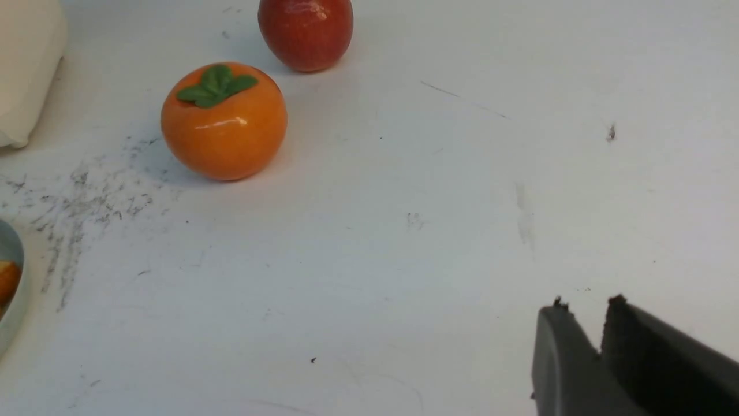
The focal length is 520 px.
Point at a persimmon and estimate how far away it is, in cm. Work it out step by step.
Pixel: (223, 121)
Edges: (170, 92), (280, 147)
Apparent size = √((280 - 170)² + (147 - 92)²) = 123 px
Real size ≈ 8.0 cm
Depth = focal length · real size / apparent size = 520 · 8.0 / 123 = 33.8 cm
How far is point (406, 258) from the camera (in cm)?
29.8
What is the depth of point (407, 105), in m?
0.415
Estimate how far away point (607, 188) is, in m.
0.322
